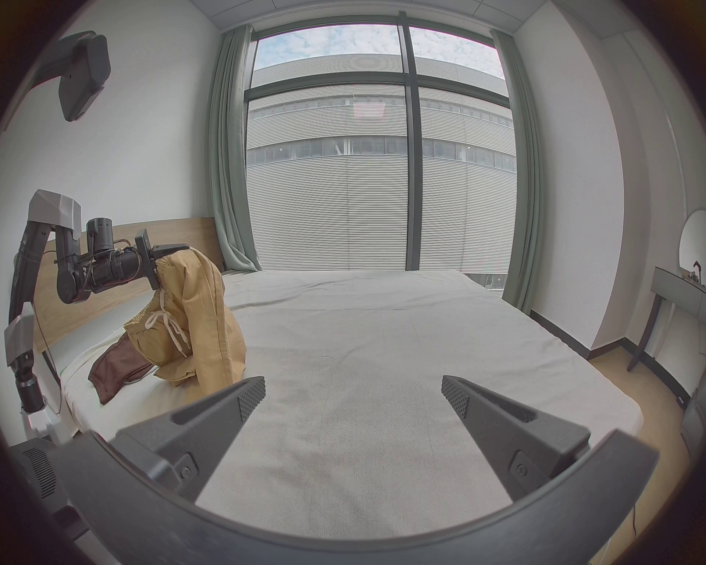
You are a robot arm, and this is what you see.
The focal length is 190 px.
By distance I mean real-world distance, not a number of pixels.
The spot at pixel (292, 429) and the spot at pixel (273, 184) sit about 159.4 centimeters from each other.
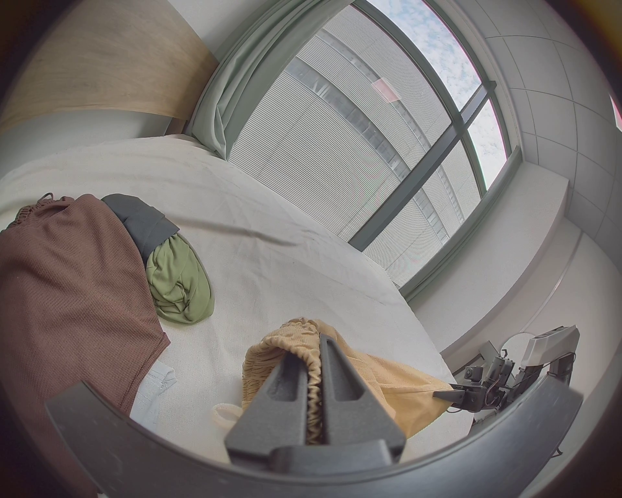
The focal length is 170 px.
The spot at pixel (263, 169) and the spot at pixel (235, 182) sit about 39.0 centimeters from each other.
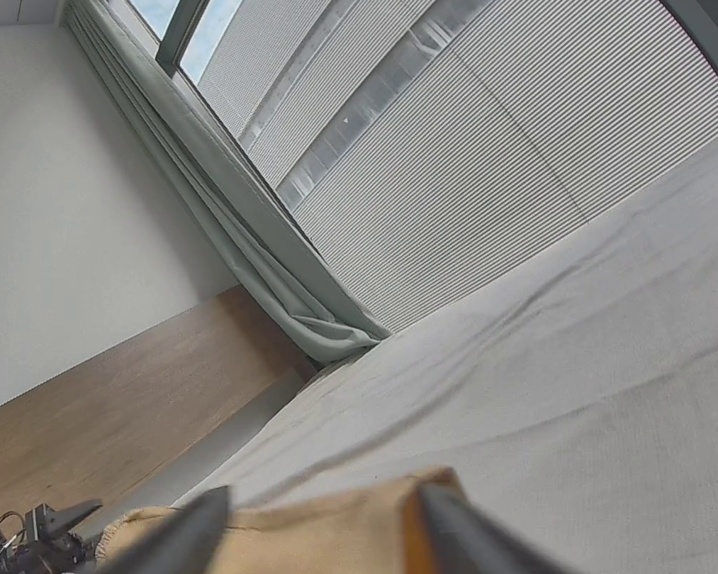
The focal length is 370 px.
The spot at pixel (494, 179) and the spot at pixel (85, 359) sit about 132.0 centimeters from each other.
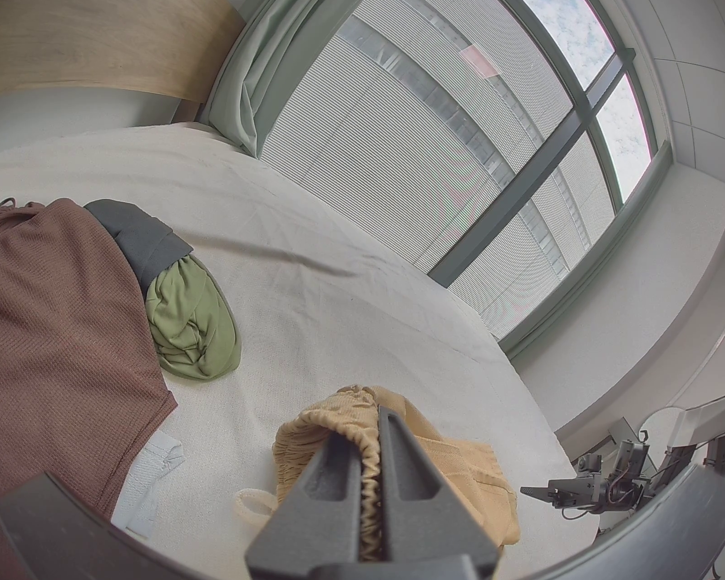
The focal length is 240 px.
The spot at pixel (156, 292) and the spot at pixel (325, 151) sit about 104.5 centimeters from each other.
